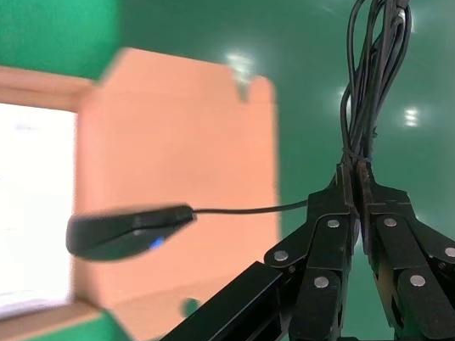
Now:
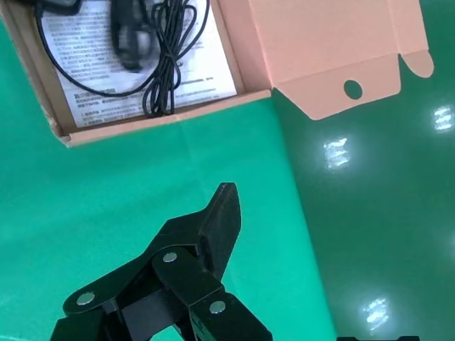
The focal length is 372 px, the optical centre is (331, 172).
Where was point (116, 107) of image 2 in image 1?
out of view
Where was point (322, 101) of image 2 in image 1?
[154, 321]
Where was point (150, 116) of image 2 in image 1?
out of view
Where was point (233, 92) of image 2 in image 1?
[62, 301]
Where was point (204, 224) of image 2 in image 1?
on the gripper
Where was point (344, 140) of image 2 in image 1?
hidden
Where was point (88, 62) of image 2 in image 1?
out of view
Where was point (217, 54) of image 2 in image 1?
[59, 264]
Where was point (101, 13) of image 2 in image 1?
out of view
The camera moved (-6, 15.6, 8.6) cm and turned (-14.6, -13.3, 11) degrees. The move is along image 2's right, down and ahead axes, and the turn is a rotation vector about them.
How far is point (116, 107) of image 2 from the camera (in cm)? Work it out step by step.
In image 1: out of view, so can't triangulate
Depth ≈ 33.2 cm
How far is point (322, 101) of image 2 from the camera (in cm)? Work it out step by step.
In image 1: (154, 321)
Lens distortion: small
Without the rotation = (154, 321) rotated by (14.6, 13.3, -11) degrees = (277, 232)
Shift in y = 232 - 101 = 131 px
Pixels from centre = 232 - 172 = 60 px
Depth = (focal length × move down - pixels from centre × move ahead) / shift = (372 × 15.6 - 60 × 8.6) / 131 = (5803.2 - 516) / 131 = 5287.2 / 131 = 40.4 cm
